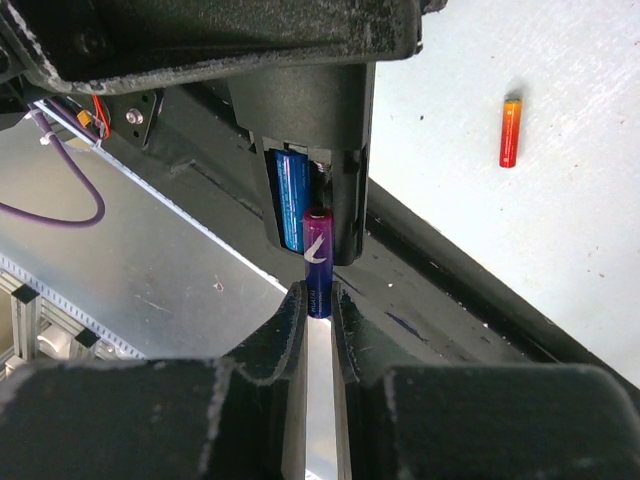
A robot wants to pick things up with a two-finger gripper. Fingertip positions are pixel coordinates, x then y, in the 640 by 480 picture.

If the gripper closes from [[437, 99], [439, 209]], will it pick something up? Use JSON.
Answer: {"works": false, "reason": "misses"}

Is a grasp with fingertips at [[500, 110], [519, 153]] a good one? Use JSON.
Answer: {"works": false, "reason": "too_narrow"}

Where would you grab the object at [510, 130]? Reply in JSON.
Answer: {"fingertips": [[483, 132], [537, 131]]}

